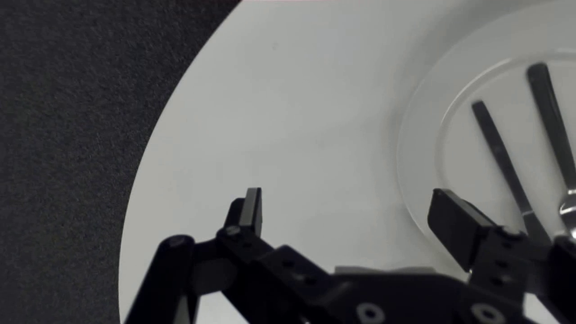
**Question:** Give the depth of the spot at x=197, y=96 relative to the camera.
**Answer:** ~0.379 m

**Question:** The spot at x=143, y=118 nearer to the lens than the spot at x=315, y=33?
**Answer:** No

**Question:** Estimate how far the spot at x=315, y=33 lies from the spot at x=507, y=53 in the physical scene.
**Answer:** ~0.181 m

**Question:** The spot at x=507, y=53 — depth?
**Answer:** ~0.280 m

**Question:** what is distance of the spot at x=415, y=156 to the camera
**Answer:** ~0.316 m

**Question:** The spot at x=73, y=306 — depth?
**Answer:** ~1.587 m

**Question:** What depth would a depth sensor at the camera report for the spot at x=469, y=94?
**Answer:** ~0.295 m

